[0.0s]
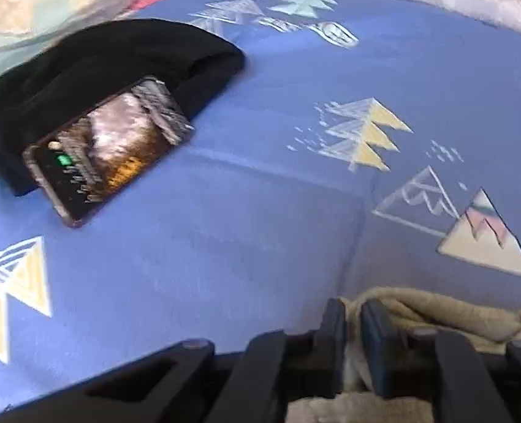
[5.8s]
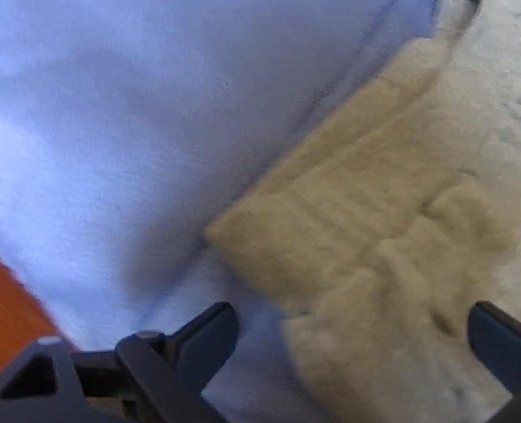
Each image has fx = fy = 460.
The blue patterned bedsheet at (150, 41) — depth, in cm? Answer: Roughly 20.0 centimeters from the viewpoint.
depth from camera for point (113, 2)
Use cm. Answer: The camera is 20.0 centimeters from point (113, 2).
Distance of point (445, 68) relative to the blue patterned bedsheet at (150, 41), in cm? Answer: I'd say 15.8 centimeters.
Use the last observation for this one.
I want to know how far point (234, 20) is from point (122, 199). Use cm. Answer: That's roughly 11.2 centimeters.
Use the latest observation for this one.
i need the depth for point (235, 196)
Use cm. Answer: It's 18.7 centimeters away.
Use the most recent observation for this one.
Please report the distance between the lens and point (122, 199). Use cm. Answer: The camera is 17.0 centimeters from point (122, 199).
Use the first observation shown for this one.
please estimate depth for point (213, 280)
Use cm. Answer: It's 32.5 centimeters away.
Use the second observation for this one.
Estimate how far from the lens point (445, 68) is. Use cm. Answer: Maybe 23.0 centimeters.
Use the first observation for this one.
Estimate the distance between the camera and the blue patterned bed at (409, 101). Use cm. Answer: Estimated at 52.0 centimeters.
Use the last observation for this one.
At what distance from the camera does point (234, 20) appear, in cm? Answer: The depth is 22.0 centimeters.
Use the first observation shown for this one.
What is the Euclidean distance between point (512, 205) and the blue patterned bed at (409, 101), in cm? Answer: I'd say 19.5 centimeters.
